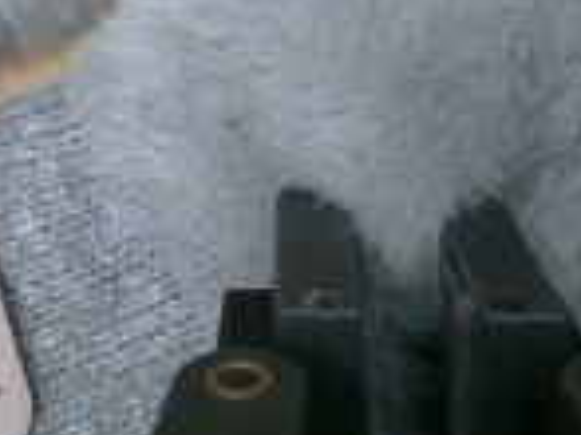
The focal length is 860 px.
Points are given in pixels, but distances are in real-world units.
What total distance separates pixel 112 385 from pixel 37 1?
0.305ft

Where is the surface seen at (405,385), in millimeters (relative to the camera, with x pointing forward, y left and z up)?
(93, -12, -18)

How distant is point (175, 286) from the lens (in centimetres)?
11.4

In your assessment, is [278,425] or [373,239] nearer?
[278,425]

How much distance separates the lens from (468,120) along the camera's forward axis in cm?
9.9

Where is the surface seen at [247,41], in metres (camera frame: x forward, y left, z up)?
(0.110, 0.006, 0.023)

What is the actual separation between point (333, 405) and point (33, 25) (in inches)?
4.91

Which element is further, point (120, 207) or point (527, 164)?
point (120, 207)

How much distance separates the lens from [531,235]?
95 millimetres

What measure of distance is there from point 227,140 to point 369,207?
0.023 m

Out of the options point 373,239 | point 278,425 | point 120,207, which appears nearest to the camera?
point 278,425

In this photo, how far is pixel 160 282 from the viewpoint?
11.4cm

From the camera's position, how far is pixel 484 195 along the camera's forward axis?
9.5 centimetres

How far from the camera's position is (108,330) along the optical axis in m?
0.112

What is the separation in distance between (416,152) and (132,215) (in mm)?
41

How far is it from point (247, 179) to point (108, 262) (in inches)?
0.92

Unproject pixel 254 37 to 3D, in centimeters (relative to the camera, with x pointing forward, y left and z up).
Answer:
(11.0, 0.5, 2.3)

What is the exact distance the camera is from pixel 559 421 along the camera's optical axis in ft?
0.225

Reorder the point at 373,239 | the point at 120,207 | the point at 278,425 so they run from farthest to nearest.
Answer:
the point at 120,207, the point at 373,239, the point at 278,425

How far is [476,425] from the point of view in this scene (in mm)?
77

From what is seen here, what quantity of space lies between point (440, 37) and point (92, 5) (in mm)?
94

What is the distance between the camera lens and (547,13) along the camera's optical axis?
0.351 ft
